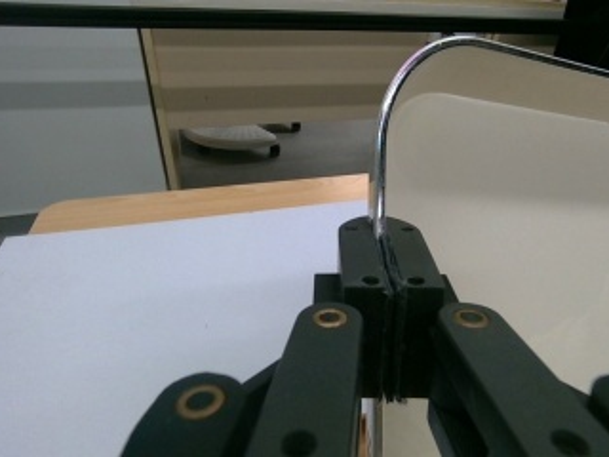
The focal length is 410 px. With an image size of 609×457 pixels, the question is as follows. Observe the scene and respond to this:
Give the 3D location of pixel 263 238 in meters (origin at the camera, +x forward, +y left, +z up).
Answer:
(0.368, 0.035, -0.009)

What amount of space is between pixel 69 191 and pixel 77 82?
0.35 meters

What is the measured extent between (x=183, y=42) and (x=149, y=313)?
3.732ft

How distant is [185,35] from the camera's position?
3.990 feet

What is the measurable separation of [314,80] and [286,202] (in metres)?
1.03

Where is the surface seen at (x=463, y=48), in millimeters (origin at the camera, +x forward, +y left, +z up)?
(151, -60, 68)

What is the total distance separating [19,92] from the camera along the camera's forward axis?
1179 millimetres

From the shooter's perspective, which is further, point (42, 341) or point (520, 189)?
point (42, 341)

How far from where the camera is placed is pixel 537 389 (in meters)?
0.05

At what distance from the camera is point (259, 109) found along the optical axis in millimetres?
1399

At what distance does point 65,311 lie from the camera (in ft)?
0.97

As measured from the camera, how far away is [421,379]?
8.0cm

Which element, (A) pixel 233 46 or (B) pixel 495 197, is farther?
(A) pixel 233 46

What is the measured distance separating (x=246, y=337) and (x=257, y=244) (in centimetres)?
10.3

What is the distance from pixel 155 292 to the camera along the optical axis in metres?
0.31

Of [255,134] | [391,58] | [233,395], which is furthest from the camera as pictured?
[255,134]

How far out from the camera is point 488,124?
0.557ft

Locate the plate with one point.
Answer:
[549,218]
